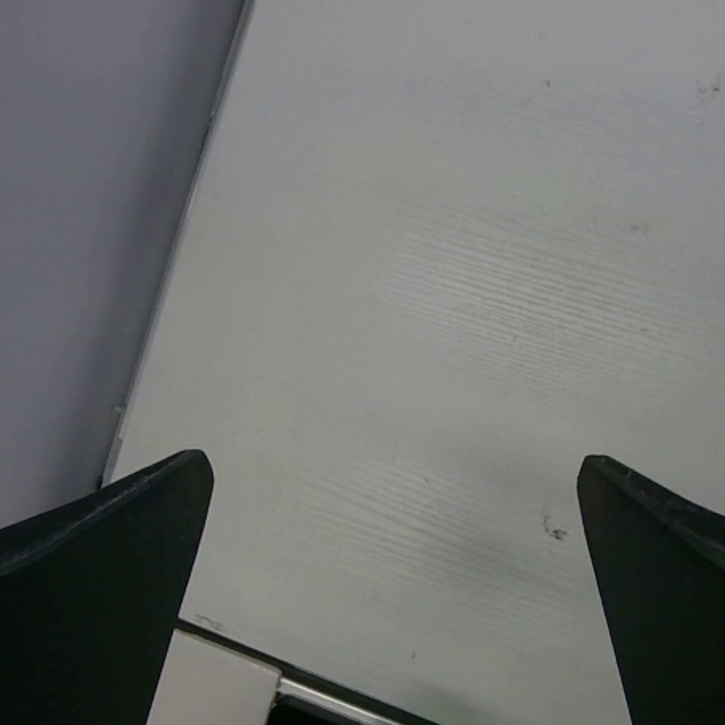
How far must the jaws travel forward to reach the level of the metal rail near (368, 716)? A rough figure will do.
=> 1 cm
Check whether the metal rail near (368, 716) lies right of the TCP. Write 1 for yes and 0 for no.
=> 0
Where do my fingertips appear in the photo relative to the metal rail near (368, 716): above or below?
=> above
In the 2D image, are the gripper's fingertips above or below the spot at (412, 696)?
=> above
